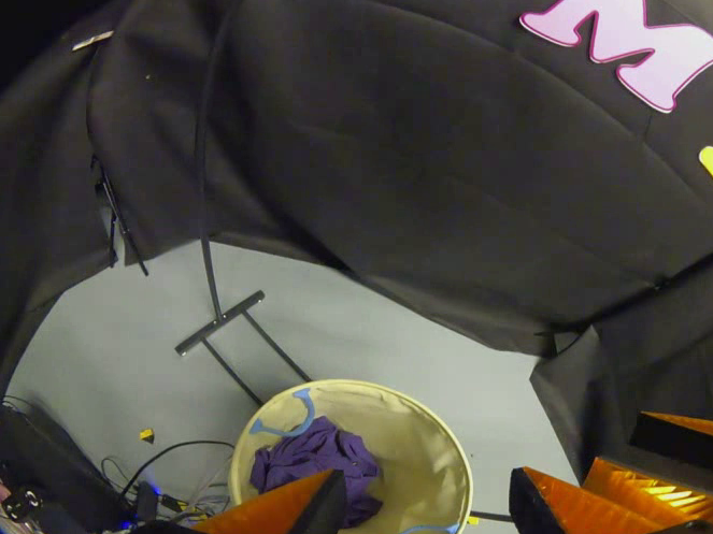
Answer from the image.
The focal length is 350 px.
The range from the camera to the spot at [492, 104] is 51.0 cm.
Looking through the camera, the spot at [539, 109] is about 48.0 cm away.
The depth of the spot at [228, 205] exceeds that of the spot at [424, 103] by 29.6 cm.
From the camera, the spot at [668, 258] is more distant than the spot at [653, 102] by 14.8 cm.
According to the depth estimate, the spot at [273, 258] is 102.8 cm from the camera.
